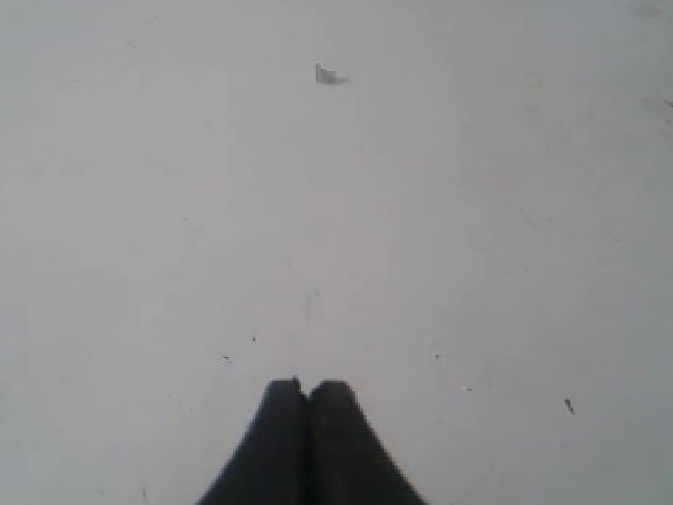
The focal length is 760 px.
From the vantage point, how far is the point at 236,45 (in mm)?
562

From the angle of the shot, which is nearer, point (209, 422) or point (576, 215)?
point (209, 422)

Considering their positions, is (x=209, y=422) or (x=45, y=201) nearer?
(x=209, y=422)

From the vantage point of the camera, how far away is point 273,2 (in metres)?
0.631

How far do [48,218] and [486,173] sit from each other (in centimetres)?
24.5

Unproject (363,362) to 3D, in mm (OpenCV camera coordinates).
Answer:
(11, 47, 325)

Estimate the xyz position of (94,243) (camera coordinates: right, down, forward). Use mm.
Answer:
(-121, -5, 375)

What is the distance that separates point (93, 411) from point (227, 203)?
0.148m

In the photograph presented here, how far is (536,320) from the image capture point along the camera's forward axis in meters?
0.353

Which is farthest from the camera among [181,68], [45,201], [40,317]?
[181,68]

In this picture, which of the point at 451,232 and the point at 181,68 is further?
the point at 181,68

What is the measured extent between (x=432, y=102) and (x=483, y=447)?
276 millimetres

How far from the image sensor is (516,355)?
1.098 ft

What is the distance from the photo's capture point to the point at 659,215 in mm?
423

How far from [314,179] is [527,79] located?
204 millimetres

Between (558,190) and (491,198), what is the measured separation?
0.041m

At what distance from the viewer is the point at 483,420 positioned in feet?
1.003

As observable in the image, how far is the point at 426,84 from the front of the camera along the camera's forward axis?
529 mm

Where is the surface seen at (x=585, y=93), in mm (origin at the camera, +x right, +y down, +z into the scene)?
(171, -110, 533)

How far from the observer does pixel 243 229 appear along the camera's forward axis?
391 mm

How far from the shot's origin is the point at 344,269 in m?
0.371

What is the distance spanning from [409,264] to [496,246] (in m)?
0.049

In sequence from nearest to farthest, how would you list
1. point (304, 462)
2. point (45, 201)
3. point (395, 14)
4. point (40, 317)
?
point (304, 462) → point (40, 317) → point (45, 201) → point (395, 14)
